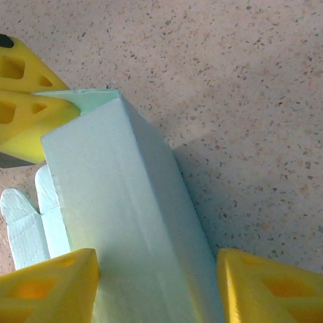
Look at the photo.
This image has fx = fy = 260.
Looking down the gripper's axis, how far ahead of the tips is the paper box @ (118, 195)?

0.5 inches.

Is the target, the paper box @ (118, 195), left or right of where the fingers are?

Left.

